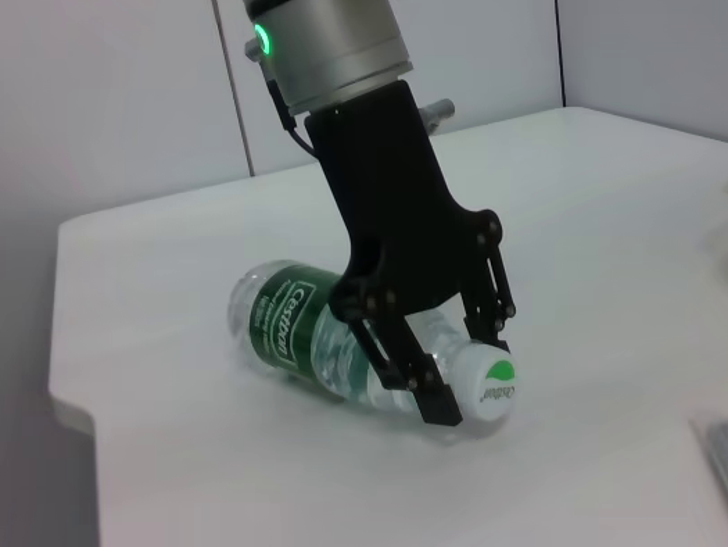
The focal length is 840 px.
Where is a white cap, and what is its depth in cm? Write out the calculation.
Pixel: (481, 374)
Edges: (483, 344), (483, 421)
Size in the image = 421 - 344 = 77 px
Actual size ≈ 3.2 cm
Depth = focal length × actual size / size in the image = 840 × 3.2 / 77 = 34.9 cm
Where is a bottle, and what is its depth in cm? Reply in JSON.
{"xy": [284, 325], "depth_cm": 42.3}
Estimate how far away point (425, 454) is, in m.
0.39
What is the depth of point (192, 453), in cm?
41.4
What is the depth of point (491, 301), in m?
0.38
